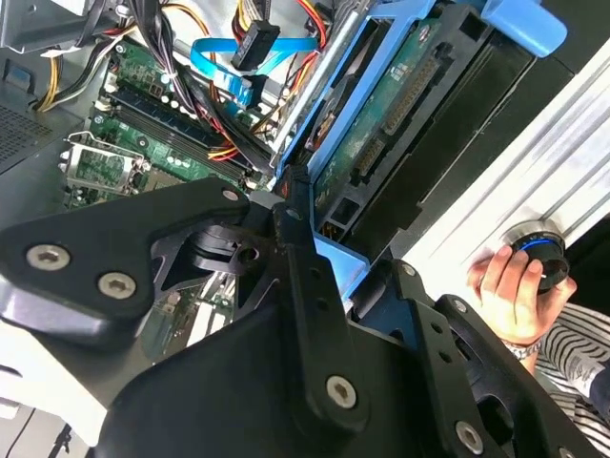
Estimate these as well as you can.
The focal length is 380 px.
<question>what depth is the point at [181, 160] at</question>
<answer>37.9 centimetres</answer>
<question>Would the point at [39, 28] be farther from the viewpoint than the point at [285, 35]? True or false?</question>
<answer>False</answer>
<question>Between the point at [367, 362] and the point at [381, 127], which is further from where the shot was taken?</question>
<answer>The point at [381, 127]</answer>
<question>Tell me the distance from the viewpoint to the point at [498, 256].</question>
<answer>42.8 centimetres</answer>
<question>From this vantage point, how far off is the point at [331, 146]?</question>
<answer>14.8 centimetres</answer>
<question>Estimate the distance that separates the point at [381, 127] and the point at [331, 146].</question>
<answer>3.3 centimetres</answer>
